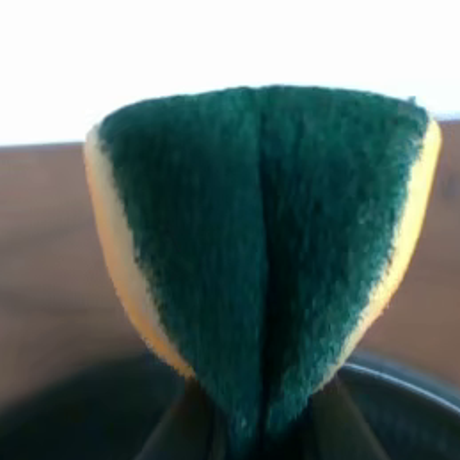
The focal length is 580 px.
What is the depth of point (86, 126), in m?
0.383
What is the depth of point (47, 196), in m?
0.343
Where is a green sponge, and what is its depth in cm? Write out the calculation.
Position in the image: (261, 183)
Opposite edges: (254, 89), (298, 415)
Size in pixels = sqrt((298 - 254)^2 + (415 - 89)^2) = 329 px
Actual size: about 4.5 cm
Distance = focal length * actual size / size in pixels = 580 * 4.5 / 329 = 7.9 cm
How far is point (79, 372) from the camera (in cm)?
25.5
